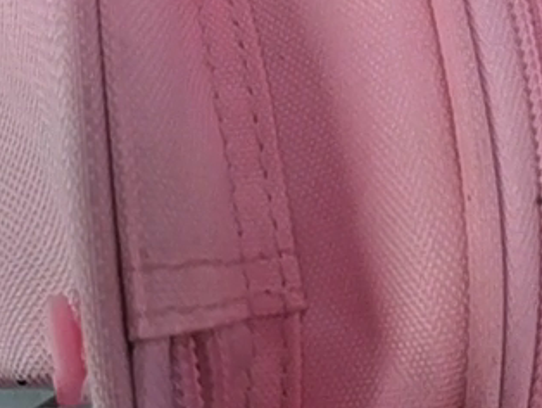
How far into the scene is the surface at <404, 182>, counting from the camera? 0.110 meters
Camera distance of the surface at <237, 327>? 0.095 meters
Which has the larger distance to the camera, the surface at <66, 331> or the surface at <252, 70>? the surface at <252, 70>
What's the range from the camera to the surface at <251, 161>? 0.109 meters
